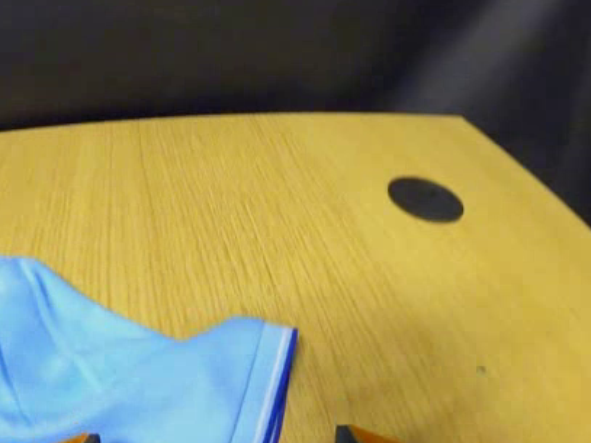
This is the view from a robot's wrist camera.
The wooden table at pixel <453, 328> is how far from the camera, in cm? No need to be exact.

21cm

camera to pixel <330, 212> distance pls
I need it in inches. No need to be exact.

11in

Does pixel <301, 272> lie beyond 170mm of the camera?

yes

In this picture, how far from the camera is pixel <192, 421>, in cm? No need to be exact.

15cm

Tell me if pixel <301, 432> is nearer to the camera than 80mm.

no

